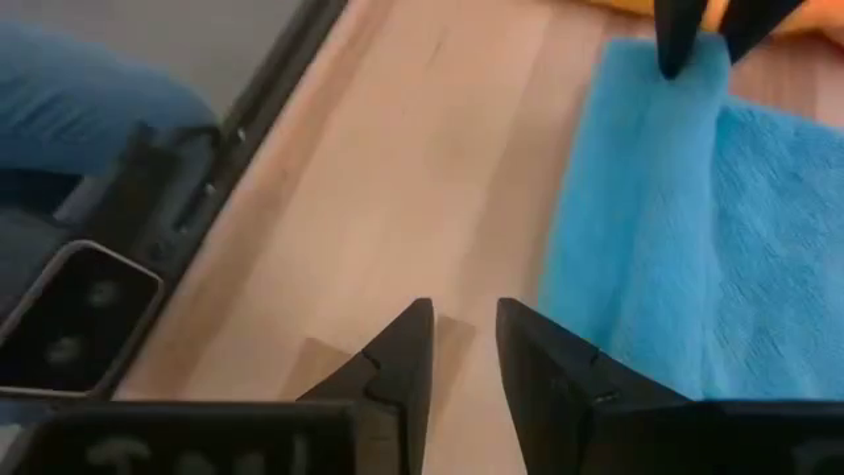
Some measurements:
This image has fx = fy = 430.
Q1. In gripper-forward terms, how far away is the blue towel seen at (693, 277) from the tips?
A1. 5cm in the pointing direction.

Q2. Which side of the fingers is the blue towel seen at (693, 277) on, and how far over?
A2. From here, 9cm right.

